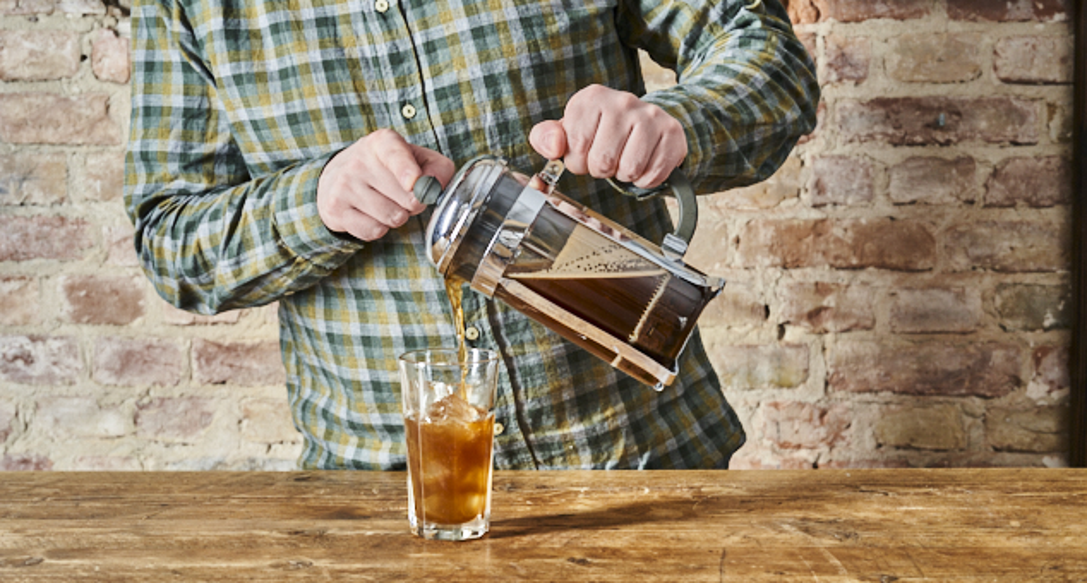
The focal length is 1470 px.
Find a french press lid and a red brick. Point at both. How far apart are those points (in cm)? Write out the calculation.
French press lid: pixel (456, 204), depth ≈ 105.6 cm
Red brick: pixel (930, 117), depth ≈ 172.8 cm
Difference across the image ≈ 53.6 cm
Depth difference = 172.8 − 105.6 = 67.2 cm
Total distance = √(difference across the image² + depth difference²) = √(53.6² + 67.2²) = 86.0 cm
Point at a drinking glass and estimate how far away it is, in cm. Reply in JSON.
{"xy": [450, 439], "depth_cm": 106.2}
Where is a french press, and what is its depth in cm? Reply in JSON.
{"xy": [571, 263], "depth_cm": 107.0}
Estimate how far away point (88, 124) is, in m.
1.761
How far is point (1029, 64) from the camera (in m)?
1.717
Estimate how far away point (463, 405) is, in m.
1.074
